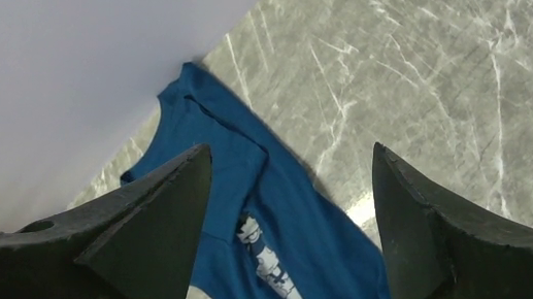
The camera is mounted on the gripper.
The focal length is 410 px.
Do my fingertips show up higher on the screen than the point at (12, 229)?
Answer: yes
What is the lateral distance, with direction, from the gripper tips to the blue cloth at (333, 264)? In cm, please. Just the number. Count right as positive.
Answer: +4
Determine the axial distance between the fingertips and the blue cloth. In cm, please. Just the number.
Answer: 8
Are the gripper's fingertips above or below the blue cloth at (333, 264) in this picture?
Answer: above
